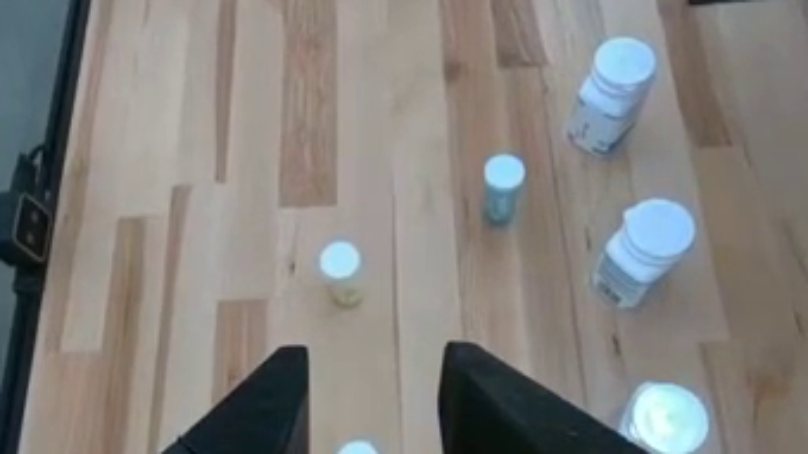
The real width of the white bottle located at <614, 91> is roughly 4.2 centimetres.
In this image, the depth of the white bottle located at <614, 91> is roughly 51.7 centimetres.
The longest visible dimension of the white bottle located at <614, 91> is 8.7 centimetres.
